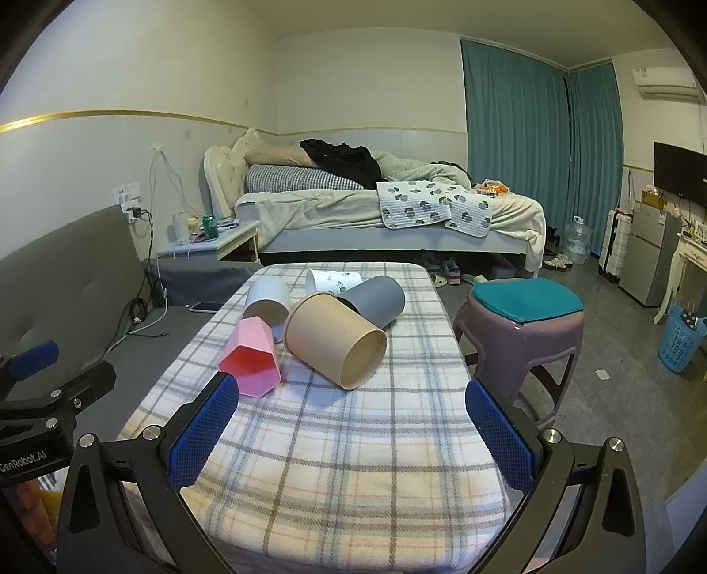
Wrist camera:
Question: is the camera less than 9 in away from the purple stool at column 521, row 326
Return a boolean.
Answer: false

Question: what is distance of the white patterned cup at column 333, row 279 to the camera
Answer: around 16.7 in

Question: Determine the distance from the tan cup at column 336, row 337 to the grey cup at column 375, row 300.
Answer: around 4.1 in

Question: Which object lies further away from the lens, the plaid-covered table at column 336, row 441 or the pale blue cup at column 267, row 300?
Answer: the pale blue cup

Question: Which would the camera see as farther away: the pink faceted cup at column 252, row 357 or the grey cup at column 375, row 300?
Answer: the grey cup

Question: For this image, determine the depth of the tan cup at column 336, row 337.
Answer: around 10.6 in

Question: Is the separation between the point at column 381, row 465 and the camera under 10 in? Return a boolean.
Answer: true

